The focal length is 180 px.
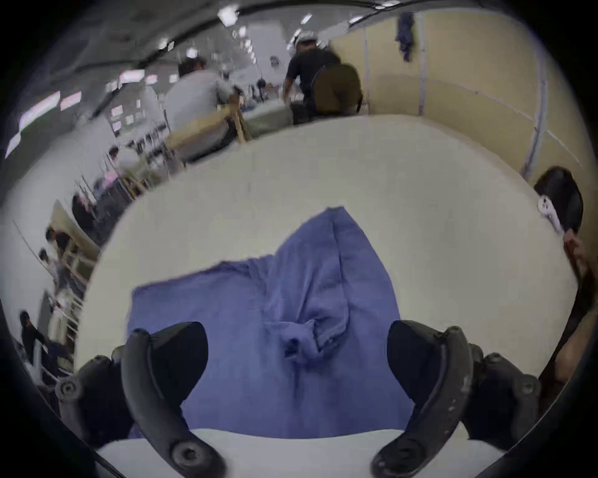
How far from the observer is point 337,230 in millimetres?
297

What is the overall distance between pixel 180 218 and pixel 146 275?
0.700 feet

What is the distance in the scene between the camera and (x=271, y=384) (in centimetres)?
17.7

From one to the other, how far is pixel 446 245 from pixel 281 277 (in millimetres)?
287

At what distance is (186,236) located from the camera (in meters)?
0.42

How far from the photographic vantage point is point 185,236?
16.43 inches

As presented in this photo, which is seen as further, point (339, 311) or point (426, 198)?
point (426, 198)

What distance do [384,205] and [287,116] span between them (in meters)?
1.75

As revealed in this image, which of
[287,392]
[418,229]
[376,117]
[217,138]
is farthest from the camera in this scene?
[217,138]

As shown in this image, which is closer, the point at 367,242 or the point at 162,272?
the point at 367,242

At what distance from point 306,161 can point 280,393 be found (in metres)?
0.56

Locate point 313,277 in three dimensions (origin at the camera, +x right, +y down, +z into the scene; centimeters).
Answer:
(2.0, 5.4, 24.8)

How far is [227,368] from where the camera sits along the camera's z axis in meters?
0.20

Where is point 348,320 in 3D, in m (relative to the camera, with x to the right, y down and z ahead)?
(0.063, 0.102, 0.205)

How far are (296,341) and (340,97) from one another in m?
1.49

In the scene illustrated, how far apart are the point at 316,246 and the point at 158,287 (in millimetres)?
378

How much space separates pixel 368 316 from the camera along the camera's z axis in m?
0.20

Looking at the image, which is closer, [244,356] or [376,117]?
[244,356]

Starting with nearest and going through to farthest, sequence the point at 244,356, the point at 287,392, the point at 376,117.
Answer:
the point at 287,392 < the point at 244,356 < the point at 376,117

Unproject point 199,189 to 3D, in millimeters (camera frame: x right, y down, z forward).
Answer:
(-379, -189, 589)

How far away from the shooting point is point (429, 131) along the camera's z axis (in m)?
0.55

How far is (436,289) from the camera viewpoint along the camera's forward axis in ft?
0.66

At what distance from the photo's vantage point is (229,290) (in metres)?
0.28
